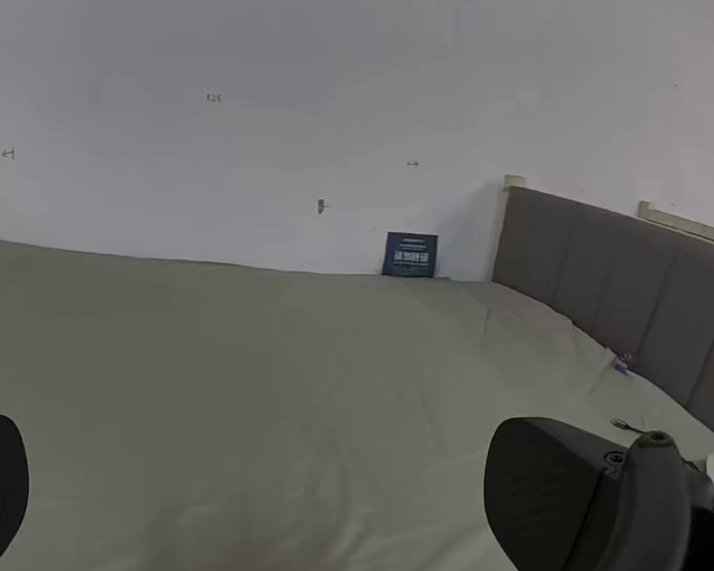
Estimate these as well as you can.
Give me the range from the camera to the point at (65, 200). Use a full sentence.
The point at (65, 200) is at a depth of 96.9 cm.

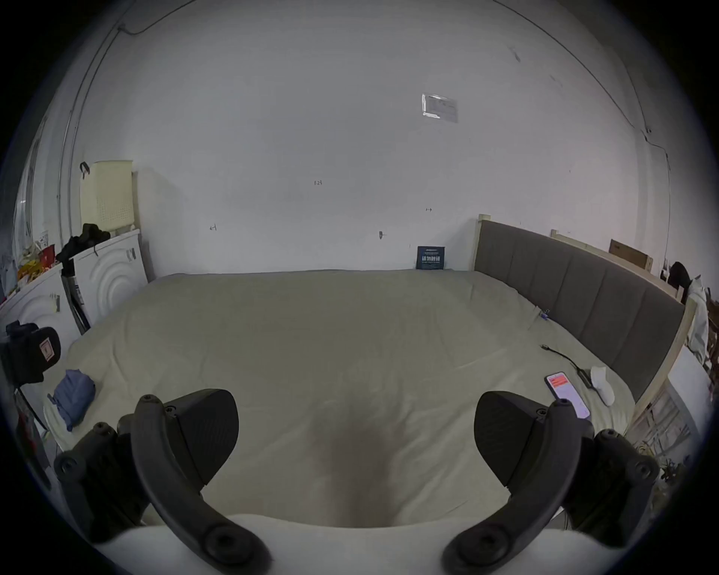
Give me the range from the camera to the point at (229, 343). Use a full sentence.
The point at (229, 343) is at a depth of 51.5 cm.

